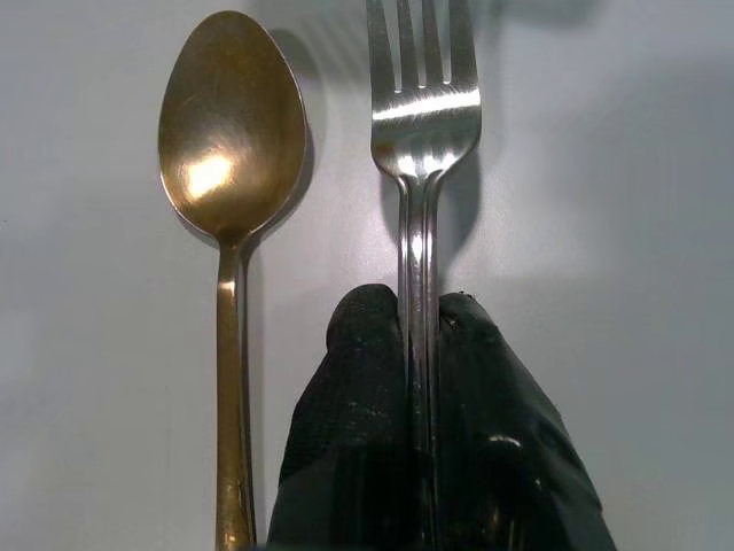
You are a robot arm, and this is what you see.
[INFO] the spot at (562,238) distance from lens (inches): 4
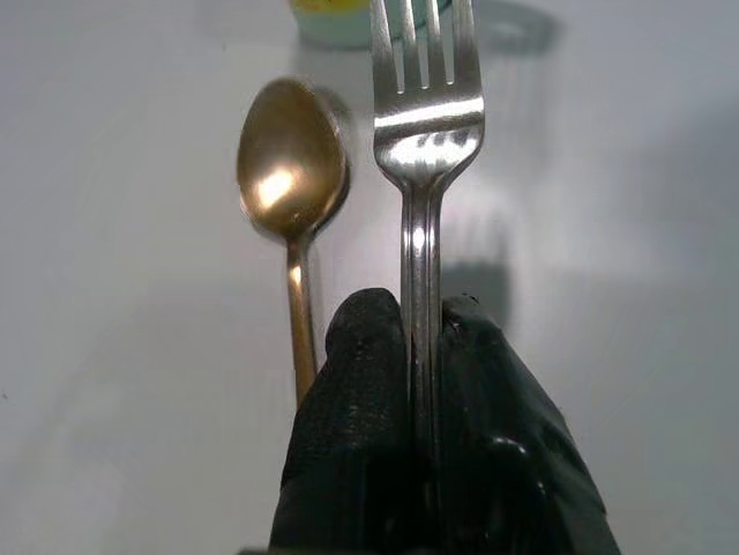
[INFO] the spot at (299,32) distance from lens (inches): 8
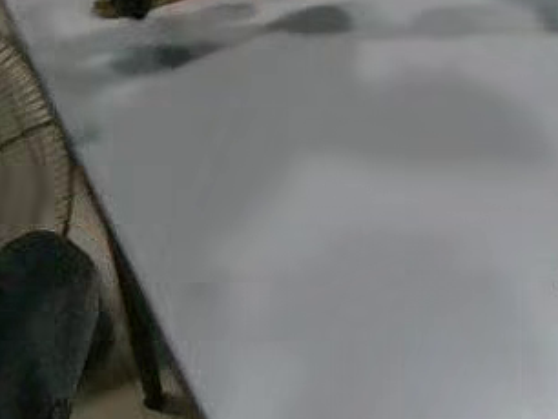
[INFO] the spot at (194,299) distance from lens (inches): 9
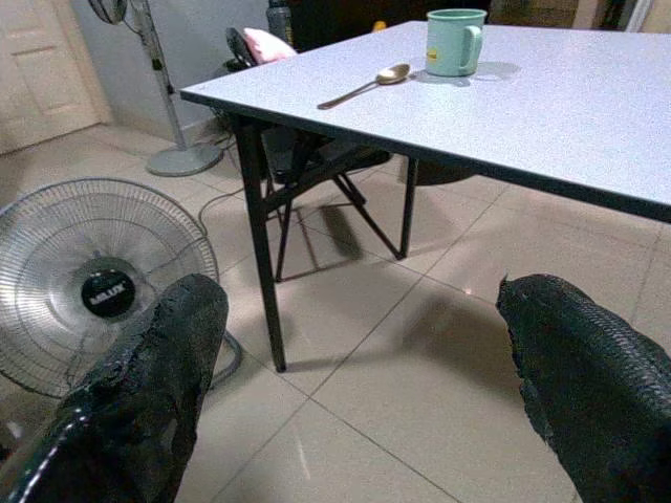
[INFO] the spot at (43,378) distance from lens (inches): 30
